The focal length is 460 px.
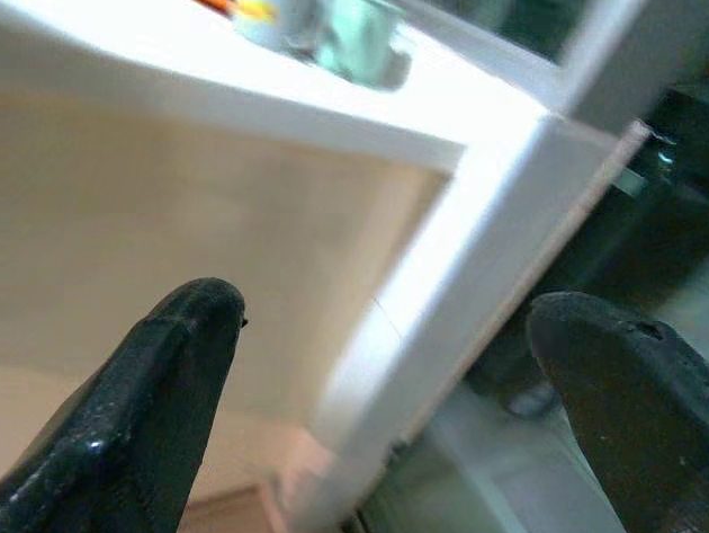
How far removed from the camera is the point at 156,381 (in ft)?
0.211

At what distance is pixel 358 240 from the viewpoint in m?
0.495

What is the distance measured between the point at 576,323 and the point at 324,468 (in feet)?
2.367

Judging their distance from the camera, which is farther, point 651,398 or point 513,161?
point 513,161

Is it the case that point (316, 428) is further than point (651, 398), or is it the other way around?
point (316, 428)

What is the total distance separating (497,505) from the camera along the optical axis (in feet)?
3.415

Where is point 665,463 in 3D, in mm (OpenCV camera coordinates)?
(48, 31, 71)

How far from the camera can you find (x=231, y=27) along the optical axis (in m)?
0.464

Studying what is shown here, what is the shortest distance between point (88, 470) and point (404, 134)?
14.73 inches

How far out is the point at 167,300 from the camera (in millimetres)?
82

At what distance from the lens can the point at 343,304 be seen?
1.818 feet

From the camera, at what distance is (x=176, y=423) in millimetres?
70

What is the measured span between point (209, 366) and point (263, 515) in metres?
0.844

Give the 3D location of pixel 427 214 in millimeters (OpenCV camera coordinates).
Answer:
(77, -56, 489)

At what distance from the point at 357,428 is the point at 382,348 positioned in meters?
0.158

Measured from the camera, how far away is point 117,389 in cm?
6.2

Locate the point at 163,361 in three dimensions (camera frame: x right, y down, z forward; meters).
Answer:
(-0.028, 0.014, 0.067)

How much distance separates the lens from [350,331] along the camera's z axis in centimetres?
59.0

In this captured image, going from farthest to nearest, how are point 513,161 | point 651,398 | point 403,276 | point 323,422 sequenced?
1. point 323,422
2. point 403,276
3. point 513,161
4. point 651,398

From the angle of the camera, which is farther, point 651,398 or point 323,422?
point 323,422

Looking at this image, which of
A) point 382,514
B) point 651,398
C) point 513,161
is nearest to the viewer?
point 651,398

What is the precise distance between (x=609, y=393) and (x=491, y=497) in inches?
44.71

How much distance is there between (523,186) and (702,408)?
0.403 metres
